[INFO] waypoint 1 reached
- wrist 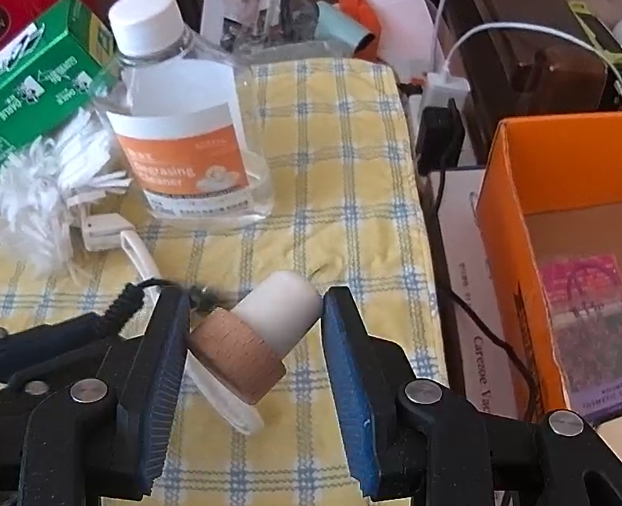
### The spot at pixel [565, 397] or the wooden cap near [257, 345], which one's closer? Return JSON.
{"result": "wooden cap near [257, 345]"}

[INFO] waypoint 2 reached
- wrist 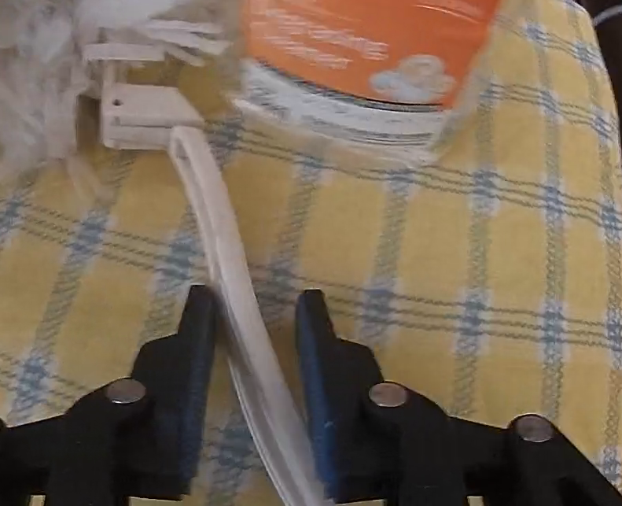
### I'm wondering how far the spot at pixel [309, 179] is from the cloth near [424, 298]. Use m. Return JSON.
{"result_m": 0.051}

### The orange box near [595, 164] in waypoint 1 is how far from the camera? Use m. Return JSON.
{"result_m": 0.319}

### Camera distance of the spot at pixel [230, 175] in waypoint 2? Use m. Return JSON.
{"result_m": 0.148}

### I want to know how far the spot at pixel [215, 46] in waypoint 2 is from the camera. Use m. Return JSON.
{"result_m": 0.116}

